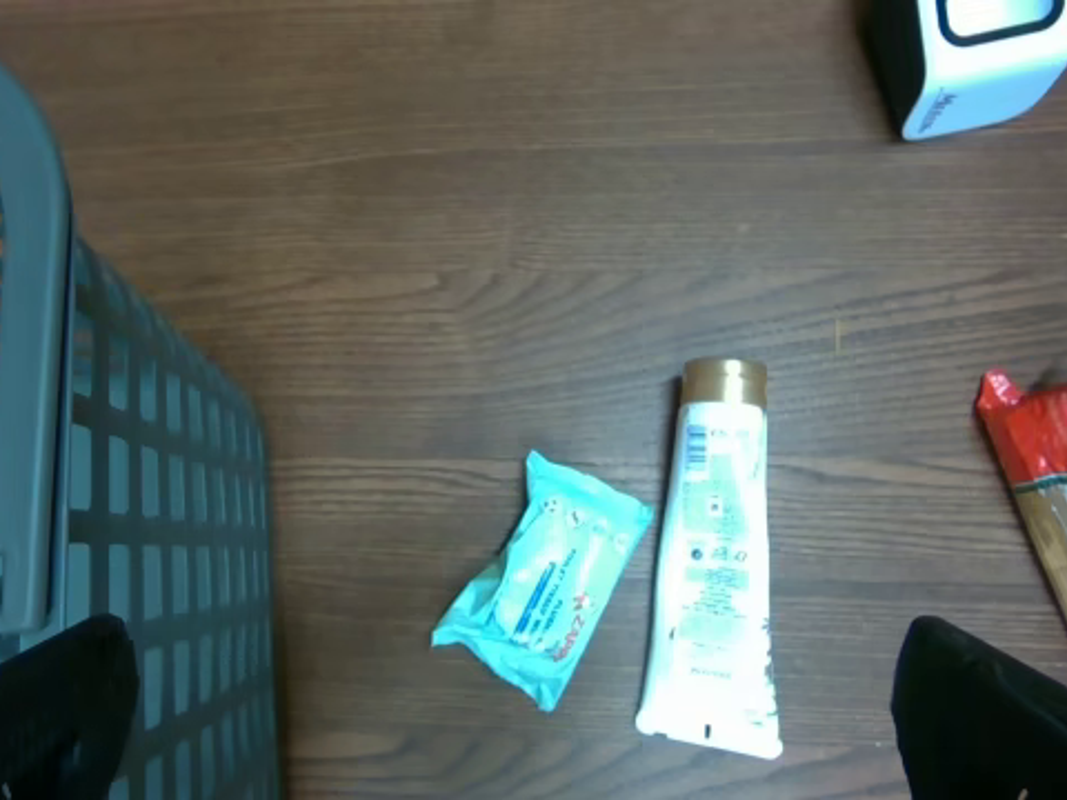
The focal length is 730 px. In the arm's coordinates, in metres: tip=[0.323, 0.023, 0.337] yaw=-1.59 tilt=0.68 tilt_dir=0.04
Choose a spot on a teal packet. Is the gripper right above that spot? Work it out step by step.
Teal packet: pixel (523, 614)
Spot straight below the gripper: (526, 589)
Gap right in the image ≈ -0.001 m
Gap up in the image ≈ -0.013 m
Image right, in the arm's axes = (cos(yaw), sin(yaw)) = (cos(-1.59), sin(-1.59)) = (-0.019, -1.000)
Image up, in the arm's axes = (-sin(yaw), cos(yaw)) = (1.000, -0.019)
Move = gap right · image right + gap up · image up = -0.001 · (-0.019, -1.000) + (-0.013) · (1.000, -0.019) = (-0.013, 0.001) m
New position = tip + move = (0.323, 0.023) + (-0.013, 0.001) = (0.310, 0.024) m
Distance to move = √((-0.013)² + 0.001²) = 0.013 m
Lined up (within 0.02 m)? 0.013 < 0.02, so yes
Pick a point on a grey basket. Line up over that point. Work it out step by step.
Grey basket: pixel (27, 492)
Spot straight below the gripper: (526, 589)
Gap right in the image ≈ -0.115 m
Gap up in the image ≈ 0.027 m
Image right, in the arm's axes = (cos(yaw), sin(yaw)) = (cos(-1.59), sin(-1.59)) = (-0.019, -1.000)
Image up, in the arm's axes = (-sin(yaw), cos(yaw)) = (1.000, -0.019)
Move = gap right · image right + gap up · image up = -0.115 · (-0.019, -1.000) + 0.027 · (1.000, -0.019) = (0.029, 0.114) m
New position = tip + move = (0.323, 0.023) + (0.029, 0.114) = (0.352, 0.137) m
Distance to move = √(0.029² + 0.114²) = 0.118 m
Lined up to begin with (within 0.02 m)? 0.118 ≥ 0.02, so no
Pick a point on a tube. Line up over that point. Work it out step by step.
Tube: pixel (710, 690)
Spot straight below the gripper: (526, 589)
Gap right in the image ≈ 0.099 m
Gap up in the image ≈ -0.051 m
Image right, in the arm's axes = (cos(yaw), sin(yaw)) = (cos(-1.59), sin(-1.59)) = (-0.019, -1.000)
Image up, in the arm's axes = (-sin(yaw), cos(yaw)) = (1.000, -0.019)
Move = gap right · image right + gap up · image up = 0.099 · (-0.019, -1.000) + (-0.051) · (1.000, -0.019) = (-0.053, -0.098) m
New position = tip + move = (0.323, 0.023) + (-0.053, -0.098) = (0.270, -0.075) m
Distance to move = √((-0.053)² + (-0.098)²) = 0.111 m
Lined up to begin with (within 0.02 m)? 0.111 ≥ 0.02, so no
